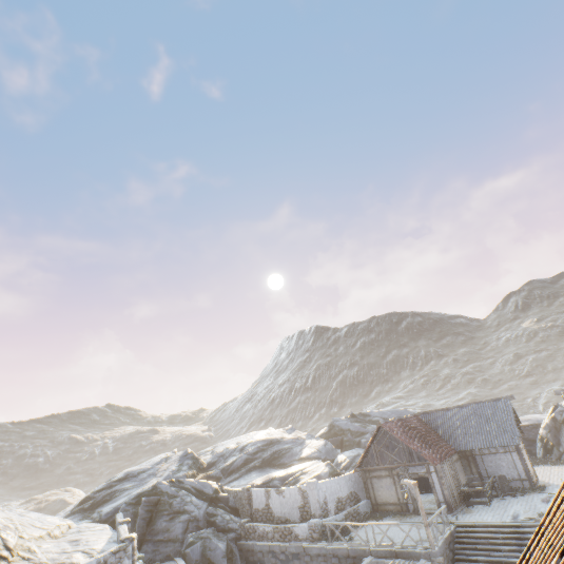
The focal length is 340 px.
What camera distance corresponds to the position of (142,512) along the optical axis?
2424 cm

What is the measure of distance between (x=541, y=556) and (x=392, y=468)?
68.9ft

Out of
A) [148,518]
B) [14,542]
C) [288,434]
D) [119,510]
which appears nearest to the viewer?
[14,542]

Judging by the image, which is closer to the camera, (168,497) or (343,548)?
(343,548)

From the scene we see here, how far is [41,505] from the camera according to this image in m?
70.4

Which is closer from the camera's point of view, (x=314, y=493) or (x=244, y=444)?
(x=314, y=493)

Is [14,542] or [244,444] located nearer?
[14,542]

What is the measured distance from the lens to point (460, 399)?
69695mm

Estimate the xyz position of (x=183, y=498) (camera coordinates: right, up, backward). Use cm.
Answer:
(-748, -1678, -2509)

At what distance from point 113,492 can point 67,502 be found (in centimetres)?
5702

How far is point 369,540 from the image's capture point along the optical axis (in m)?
18.9

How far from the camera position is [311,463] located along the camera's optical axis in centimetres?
3287

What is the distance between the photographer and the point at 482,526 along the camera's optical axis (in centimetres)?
1811

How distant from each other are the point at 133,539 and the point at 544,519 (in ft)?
57.5

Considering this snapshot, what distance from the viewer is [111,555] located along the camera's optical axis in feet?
48.4

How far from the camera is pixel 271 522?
2329 centimetres

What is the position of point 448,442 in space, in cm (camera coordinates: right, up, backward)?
(1310, -1288, -2603)

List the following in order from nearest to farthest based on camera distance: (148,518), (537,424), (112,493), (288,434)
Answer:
(148,518) < (112,493) < (537,424) < (288,434)

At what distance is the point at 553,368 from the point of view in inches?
2809

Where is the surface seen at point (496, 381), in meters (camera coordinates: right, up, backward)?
(48.91, -23.49, -76.23)

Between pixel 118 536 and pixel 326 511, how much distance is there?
12.9m

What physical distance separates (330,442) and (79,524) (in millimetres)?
27745

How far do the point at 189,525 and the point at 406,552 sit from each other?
1496 centimetres
